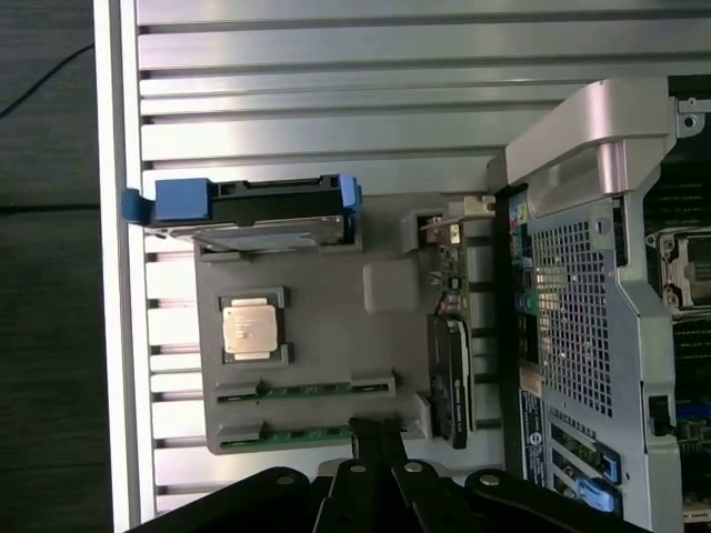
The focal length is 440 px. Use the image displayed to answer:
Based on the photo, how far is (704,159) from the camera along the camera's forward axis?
334 millimetres

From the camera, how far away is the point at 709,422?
0.366m

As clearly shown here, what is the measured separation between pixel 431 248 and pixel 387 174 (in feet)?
0.251

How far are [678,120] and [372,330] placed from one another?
9.69 inches

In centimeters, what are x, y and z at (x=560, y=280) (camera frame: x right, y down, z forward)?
(13.6, 0.6, 28.8)

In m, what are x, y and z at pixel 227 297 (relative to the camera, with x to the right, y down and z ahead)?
(-0.104, 0.021, 0.358)

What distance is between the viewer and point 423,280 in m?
0.371

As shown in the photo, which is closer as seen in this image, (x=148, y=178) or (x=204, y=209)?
(x=204, y=209)

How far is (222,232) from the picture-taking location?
0.239 meters

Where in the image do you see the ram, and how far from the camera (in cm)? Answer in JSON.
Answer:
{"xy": [306, 390], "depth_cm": 35.3}

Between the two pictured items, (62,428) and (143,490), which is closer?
(143,490)

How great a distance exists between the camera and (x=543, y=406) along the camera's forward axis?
0.340 metres

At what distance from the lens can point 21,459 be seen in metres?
1.192

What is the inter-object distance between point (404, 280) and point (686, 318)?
0.287m

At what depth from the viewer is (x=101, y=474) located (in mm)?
1183

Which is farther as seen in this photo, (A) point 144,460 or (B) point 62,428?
(B) point 62,428

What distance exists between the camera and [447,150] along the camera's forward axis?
388mm

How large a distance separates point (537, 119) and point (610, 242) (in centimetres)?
20.3
